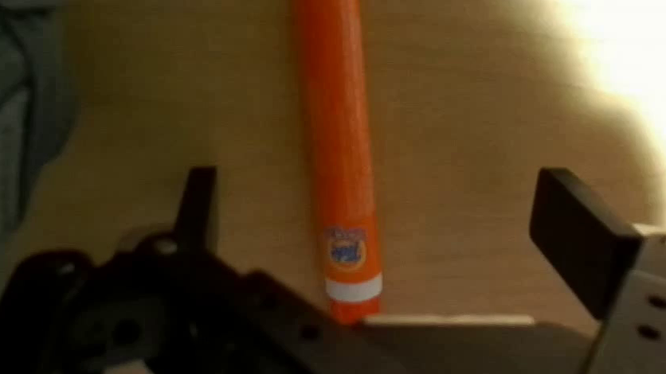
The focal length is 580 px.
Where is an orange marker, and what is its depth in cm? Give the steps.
Location: (336, 98)
Opposite edges: (302, 116), (367, 110)
Apparent size = √((367 - 302)² + (116 - 110)²) = 65 px
Physical size ≈ 1.7 cm
Distance from the camera = focal length · physical size / apparent size = 580 · 1.7 / 65 = 15.2 cm
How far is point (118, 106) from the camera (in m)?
0.16
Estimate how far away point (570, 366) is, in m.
0.09
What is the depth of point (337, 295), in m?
0.17
